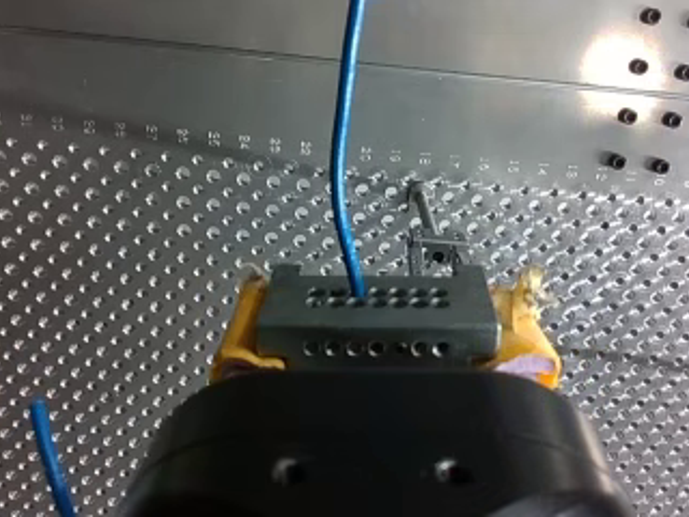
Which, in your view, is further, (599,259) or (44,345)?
(44,345)

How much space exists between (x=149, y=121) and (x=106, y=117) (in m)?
0.03

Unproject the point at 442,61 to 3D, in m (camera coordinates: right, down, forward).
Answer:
(0.062, -0.124, 0.410)

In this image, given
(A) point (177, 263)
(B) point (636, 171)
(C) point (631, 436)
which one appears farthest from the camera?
(C) point (631, 436)

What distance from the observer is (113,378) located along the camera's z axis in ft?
1.65

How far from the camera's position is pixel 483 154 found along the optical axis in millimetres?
431

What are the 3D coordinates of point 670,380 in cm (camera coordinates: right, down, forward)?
(25.2, 9.4, 48.8)

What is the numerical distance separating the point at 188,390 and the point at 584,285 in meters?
0.31

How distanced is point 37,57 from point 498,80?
0.949ft

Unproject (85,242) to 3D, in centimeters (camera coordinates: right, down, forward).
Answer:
(-18.0, -1.1, 46.4)

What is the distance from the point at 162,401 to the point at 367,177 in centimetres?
23.9

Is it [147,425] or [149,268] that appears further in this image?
[147,425]

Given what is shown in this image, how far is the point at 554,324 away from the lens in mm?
475

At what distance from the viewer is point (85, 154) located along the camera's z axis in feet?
1.45

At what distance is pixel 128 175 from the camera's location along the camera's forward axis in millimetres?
446

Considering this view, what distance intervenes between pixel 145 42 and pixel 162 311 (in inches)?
7.30

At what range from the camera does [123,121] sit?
1.419 feet

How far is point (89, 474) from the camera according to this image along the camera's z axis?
1.761 feet

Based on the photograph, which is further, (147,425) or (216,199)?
(147,425)

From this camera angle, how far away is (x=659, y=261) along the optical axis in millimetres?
453

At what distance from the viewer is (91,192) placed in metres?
0.45

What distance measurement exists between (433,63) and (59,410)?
382mm

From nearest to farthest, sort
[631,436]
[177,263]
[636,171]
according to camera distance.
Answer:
[636,171]
[177,263]
[631,436]
